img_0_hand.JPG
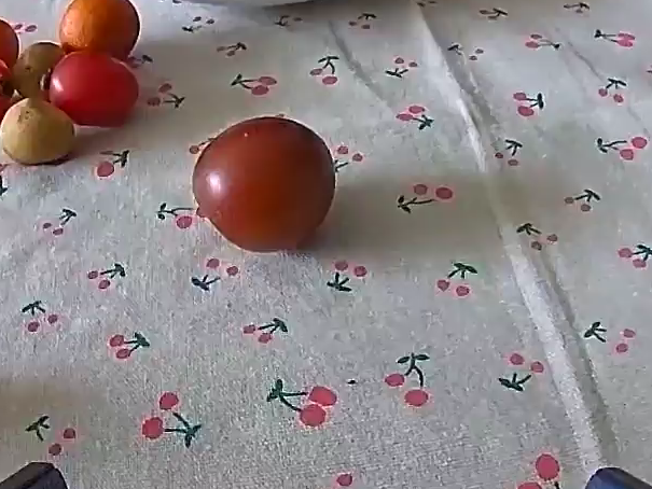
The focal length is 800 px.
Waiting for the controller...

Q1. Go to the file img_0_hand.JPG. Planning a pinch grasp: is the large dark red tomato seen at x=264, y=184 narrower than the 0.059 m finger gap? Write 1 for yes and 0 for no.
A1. 1

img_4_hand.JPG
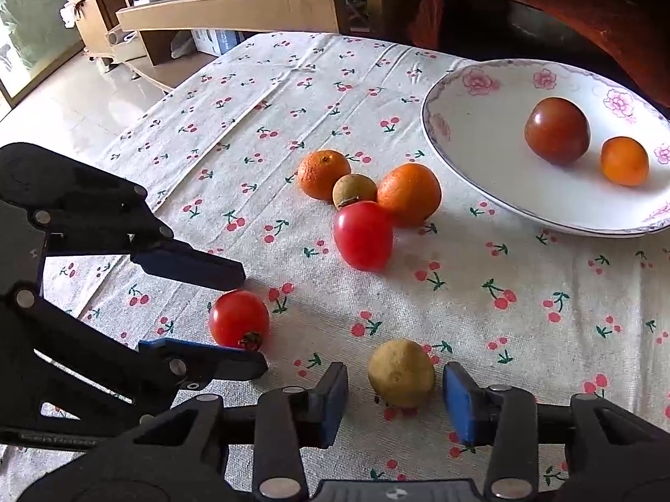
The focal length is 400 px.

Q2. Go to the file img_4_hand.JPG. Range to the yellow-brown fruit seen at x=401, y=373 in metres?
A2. 0.14 m

